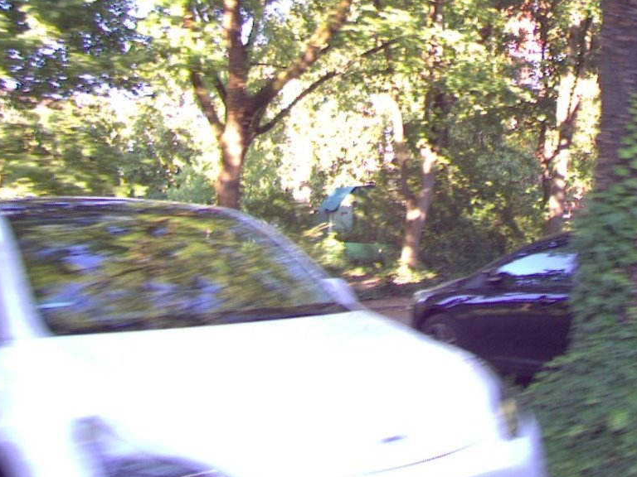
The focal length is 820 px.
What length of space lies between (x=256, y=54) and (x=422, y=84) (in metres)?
11.3

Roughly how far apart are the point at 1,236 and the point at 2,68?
965 cm

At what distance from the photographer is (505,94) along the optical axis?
15.3 metres

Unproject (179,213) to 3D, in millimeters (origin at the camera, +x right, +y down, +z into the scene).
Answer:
(-680, -122, 4115)

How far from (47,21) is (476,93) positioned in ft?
29.3

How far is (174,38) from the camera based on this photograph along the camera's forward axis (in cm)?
1280

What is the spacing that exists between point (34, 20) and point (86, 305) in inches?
311

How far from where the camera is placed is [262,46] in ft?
92.8

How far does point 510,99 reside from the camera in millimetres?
15198

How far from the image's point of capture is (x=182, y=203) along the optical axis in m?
4.28

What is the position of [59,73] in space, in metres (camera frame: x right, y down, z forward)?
(-3.87, -2.40, 12.57)

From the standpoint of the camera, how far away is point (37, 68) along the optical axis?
14353 mm

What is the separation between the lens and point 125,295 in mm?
4772

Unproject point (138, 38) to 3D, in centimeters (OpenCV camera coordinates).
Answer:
(-326, -351, 1507)

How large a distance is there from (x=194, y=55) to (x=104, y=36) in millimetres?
3106

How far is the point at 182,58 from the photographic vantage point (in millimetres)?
13144

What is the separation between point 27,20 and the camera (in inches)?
475
